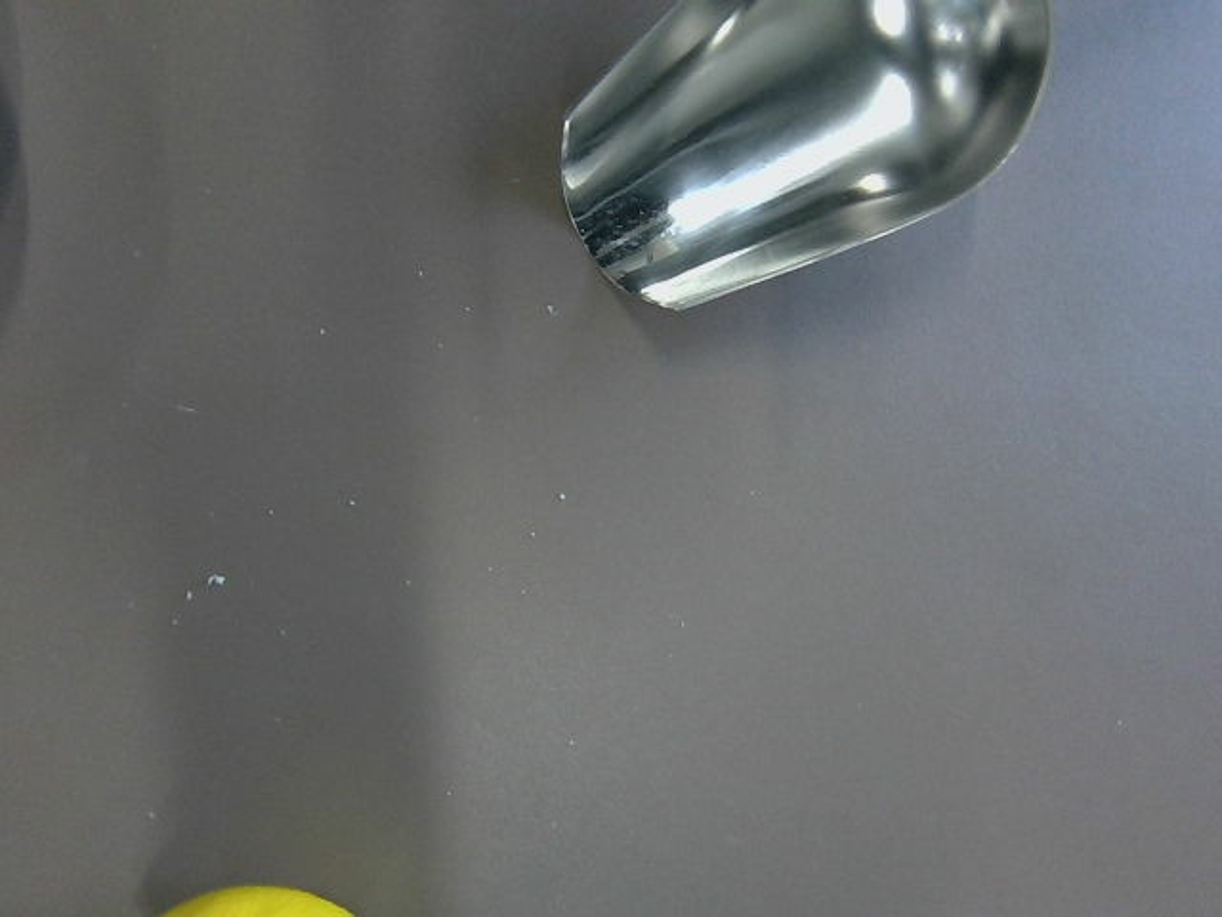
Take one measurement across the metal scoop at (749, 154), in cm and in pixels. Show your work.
True span ≈ 13.4 cm
Endpoints: (562, 154), (1007, 154)
Apparent span = 1007 - 562 = 445 px
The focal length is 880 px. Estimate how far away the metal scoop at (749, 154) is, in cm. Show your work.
Distance from the camera = focal length · true span / apparent span = 880 · 13.4 / 445 = 26.5 cm
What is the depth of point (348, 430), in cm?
29.7
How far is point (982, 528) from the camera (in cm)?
31.3
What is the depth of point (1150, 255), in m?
0.31
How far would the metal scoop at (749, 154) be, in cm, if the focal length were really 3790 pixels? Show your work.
Distance from the camera = focal length · true span / apparent span = 3790 · 13.4 / 445 = 114.1 cm
